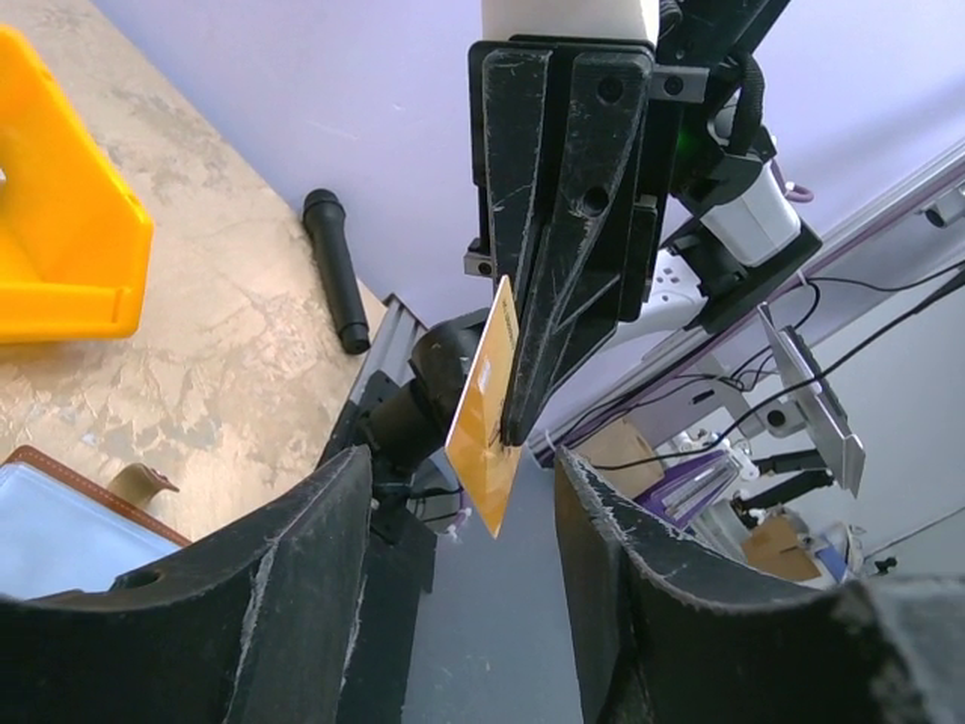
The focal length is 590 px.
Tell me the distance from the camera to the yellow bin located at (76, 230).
32.7 centimetres
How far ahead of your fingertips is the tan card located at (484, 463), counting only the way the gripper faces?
1.1 centimetres
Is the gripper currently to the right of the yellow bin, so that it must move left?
yes
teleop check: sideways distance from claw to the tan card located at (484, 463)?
0.6 centimetres to the right
